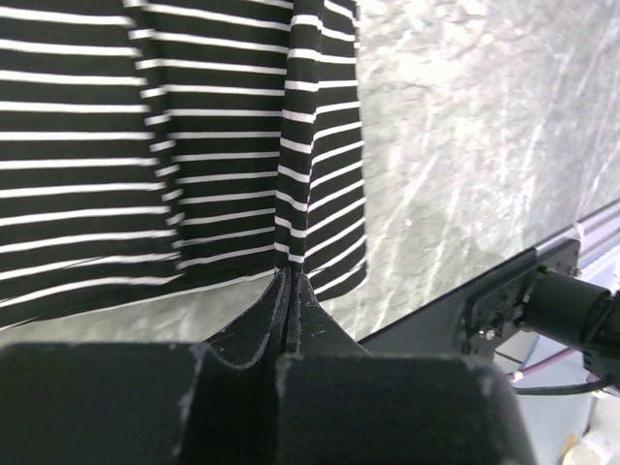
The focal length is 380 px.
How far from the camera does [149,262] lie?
0.163m

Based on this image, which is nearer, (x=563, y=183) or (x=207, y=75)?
(x=207, y=75)

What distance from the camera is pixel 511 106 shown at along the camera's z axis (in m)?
0.299

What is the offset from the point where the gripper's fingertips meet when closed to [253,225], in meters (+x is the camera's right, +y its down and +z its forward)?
(-0.021, -0.022, 0.035)

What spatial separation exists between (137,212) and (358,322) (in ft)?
0.541

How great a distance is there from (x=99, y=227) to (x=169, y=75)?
66 millimetres

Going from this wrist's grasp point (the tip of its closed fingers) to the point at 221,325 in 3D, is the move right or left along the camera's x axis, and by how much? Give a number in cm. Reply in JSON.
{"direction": "left", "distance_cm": 4.0}

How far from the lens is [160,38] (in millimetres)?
141

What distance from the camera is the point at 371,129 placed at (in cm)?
22.4

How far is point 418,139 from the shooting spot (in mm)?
249

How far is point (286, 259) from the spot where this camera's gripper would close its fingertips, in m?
0.031

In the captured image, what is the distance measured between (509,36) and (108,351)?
33.3 cm

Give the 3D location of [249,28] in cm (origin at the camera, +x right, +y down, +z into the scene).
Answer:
(-2.5, -8.6, 15.7)

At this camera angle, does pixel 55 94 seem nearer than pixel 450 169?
Yes

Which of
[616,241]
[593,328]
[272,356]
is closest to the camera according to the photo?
[272,356]

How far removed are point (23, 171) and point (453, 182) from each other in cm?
25.7

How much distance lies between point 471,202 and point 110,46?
0.264 meters

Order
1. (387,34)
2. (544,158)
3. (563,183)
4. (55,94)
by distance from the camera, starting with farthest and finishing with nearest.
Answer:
(563,183) → (544,158) → (387,34) → (55,94)

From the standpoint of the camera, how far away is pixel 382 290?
0.266 metres

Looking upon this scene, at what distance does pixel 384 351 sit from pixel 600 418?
2.304ft

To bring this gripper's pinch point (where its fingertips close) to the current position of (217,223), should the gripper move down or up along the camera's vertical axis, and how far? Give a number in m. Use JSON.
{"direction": "up", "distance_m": 0.023}

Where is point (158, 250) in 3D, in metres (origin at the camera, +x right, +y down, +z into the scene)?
(-0.065, 0.007, 0.163)

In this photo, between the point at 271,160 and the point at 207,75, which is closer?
the point at 207,75

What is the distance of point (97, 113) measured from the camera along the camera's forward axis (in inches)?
5.42

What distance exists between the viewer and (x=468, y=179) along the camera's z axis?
29.1cm

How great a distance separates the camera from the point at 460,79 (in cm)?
25.8

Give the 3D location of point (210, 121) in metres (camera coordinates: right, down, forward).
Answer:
(-0.041, -0.048, 0.160)
